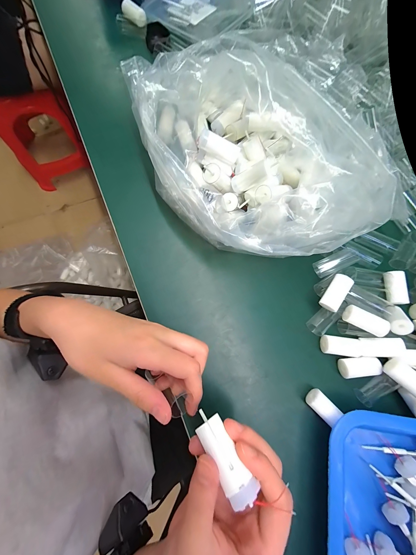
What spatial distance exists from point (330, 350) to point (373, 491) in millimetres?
144

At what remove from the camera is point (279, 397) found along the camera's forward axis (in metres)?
0.247

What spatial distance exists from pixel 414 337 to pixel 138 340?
1.037 feet

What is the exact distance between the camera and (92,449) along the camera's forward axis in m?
0.281

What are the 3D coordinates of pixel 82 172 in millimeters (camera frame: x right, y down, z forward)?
(-621, -517, 1066)

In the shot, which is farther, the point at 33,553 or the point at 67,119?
the point at 67,119

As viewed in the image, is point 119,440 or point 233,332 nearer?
point 233,332

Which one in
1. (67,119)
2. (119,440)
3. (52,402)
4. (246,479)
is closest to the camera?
(246,479)

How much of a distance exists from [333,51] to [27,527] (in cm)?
52.4

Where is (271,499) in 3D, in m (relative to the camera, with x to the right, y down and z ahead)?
(0.039, 0.136, 0.132)

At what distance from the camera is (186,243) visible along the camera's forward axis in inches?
11.34

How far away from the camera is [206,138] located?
0.793 ft

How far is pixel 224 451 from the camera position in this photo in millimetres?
141

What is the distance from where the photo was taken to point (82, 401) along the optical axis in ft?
1.012

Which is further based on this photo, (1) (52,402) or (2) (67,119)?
(2) (67,119)

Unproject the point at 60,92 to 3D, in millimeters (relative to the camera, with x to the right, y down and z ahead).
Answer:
(-517, -648, 756)

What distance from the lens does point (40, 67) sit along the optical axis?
69.2 cm

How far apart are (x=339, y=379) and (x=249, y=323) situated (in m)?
0.119

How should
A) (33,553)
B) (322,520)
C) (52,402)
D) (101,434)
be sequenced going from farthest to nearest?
(101,434), (52,402), (322,520), (33,553)

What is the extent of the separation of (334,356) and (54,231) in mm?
1360

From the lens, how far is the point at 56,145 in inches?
46.63

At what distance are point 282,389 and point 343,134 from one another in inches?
11.25

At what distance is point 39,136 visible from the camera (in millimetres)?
1175
